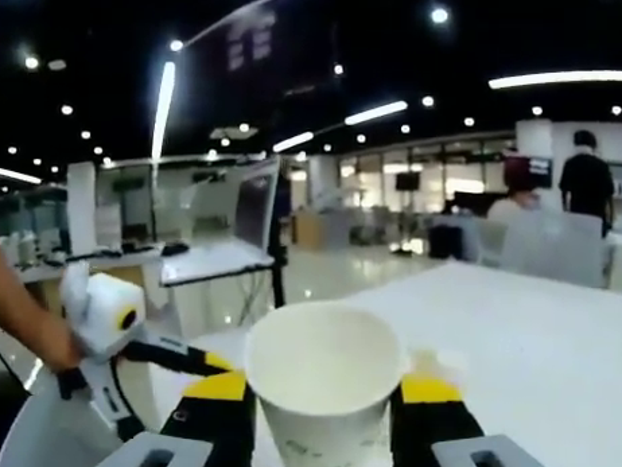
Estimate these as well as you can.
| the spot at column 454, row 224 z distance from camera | 13.5 feet |
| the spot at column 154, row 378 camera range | 1.3 feet |
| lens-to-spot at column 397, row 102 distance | 13.3 feet |
